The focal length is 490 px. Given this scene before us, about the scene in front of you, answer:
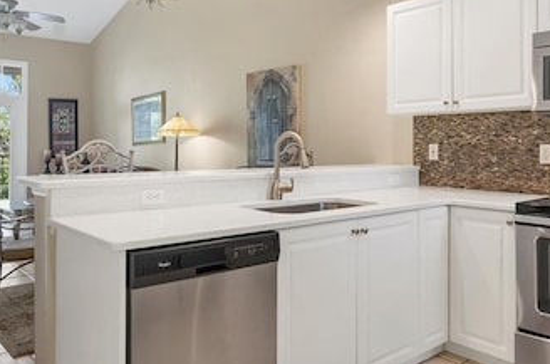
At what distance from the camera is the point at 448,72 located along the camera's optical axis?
3077mm

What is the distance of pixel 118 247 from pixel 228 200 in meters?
1.11

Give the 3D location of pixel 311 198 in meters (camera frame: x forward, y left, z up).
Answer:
(2.85, -0.20, -0.09)

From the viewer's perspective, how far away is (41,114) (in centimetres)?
839

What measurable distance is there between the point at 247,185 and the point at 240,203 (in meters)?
0.12

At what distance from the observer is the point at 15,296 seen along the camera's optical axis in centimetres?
392

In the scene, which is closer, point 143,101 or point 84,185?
point 84,185

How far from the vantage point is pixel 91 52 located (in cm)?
888

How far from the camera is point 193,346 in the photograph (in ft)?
5.67

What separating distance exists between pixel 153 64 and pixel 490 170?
17.2 ft

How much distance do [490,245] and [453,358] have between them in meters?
0.71

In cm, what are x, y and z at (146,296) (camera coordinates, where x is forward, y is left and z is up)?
(160, 42, -36)

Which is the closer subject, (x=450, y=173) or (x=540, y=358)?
(x=540, y=358)

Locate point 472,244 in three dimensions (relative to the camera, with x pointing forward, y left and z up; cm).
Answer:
(272, -107, -33)

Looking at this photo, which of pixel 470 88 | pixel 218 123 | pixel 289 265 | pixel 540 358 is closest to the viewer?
pixel 289 265

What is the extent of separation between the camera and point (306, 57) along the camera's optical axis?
15.1 feet

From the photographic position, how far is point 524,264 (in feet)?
8.04

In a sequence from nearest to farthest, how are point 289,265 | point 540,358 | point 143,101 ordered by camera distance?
point 289,265 → point 540,358 → point 143,101

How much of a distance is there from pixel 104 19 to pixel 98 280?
7.58 metres

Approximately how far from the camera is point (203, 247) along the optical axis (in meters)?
1.73

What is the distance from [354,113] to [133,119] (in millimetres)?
4575

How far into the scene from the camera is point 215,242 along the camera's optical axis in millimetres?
1770

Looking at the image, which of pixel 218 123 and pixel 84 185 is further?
pixel 218 123
